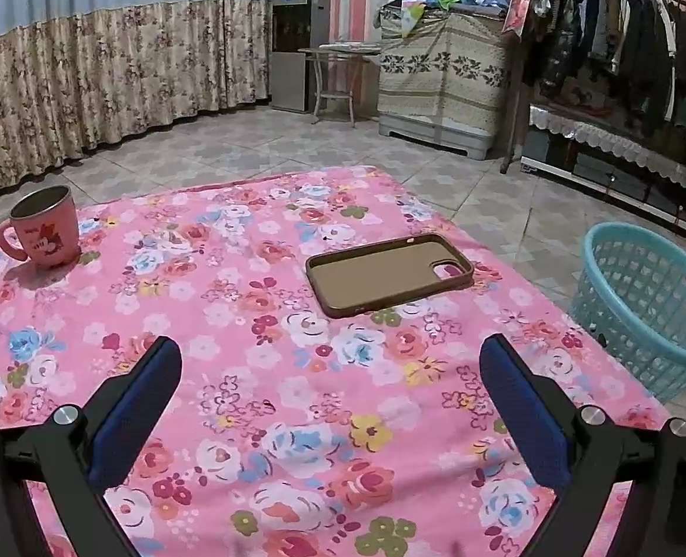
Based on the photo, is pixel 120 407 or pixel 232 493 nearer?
pixel 120 407

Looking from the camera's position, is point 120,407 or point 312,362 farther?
point 312,362

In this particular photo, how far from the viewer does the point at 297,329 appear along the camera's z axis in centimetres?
27.3

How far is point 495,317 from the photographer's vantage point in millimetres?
292

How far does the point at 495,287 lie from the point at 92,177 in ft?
6.69

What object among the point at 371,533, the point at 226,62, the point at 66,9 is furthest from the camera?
the point at 226,62

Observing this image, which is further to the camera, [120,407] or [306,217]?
[306,217]

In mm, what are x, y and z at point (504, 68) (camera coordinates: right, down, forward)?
(933, -1152, 1658)

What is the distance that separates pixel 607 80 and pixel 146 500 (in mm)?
2494

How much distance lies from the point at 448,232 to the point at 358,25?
2.66 meters

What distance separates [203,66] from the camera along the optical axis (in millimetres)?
2233

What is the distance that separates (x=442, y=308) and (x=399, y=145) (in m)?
2.01

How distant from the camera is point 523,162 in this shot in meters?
1.90

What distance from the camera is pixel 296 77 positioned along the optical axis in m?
2.51

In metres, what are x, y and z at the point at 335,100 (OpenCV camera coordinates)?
(-0.052, -1.327, 2.505)

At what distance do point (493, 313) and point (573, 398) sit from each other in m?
0.10

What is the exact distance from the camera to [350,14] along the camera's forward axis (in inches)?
89.06

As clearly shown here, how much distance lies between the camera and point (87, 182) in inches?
60.85

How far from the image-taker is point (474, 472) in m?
0.18

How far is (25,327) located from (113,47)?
2.32 meters

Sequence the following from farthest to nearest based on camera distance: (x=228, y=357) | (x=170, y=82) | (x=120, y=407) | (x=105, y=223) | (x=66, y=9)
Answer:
(x=170, y=82)
(x=66, y=9)
(x=105, y=223)
(x=228, y=357)
(x=120, y=407)

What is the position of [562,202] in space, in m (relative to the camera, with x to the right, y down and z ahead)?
(1.152, -0.364, 1.627)

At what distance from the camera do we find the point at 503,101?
1.82 m
